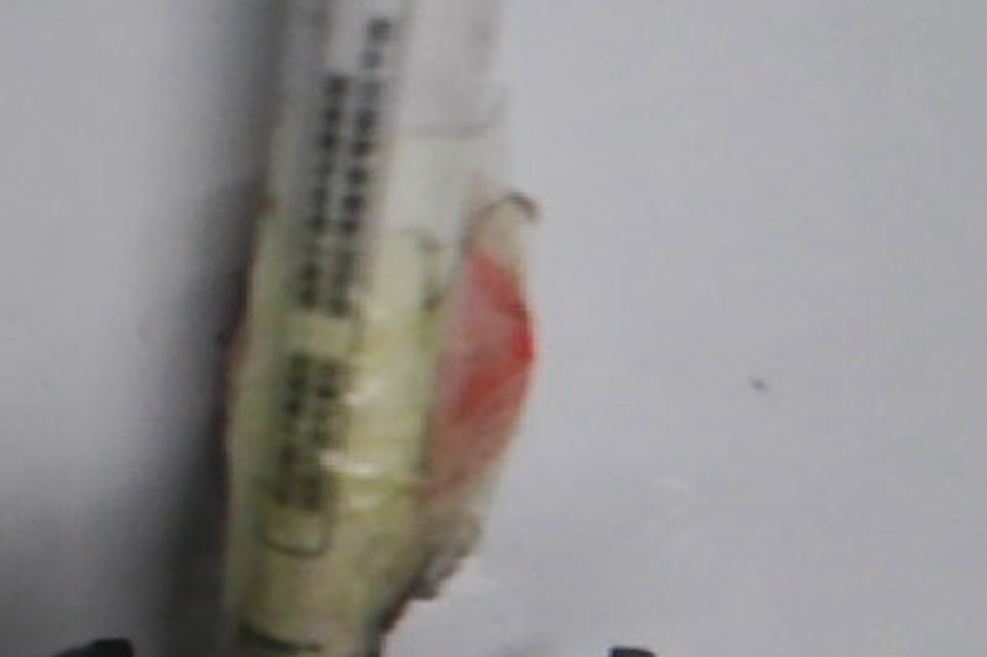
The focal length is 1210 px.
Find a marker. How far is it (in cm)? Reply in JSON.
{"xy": [387, 109], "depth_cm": 8.7}
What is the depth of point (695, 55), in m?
0.12
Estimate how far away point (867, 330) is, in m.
0.14
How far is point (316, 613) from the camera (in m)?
0.10
